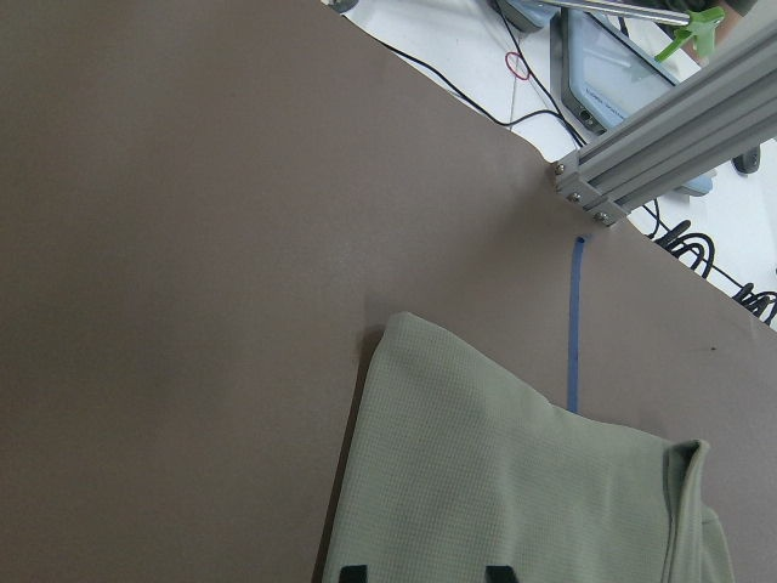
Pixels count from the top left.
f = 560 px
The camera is 24.7 centimetres above the table.
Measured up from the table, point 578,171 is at 2.9 centimetres.
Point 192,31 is 0.0 centimetres above the table.
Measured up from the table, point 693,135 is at 10.7 centimetres.
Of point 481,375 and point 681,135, point 681,135 is higher.
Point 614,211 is 2.4 centimetres above the table.
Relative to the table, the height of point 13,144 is 0.0 centimetres.
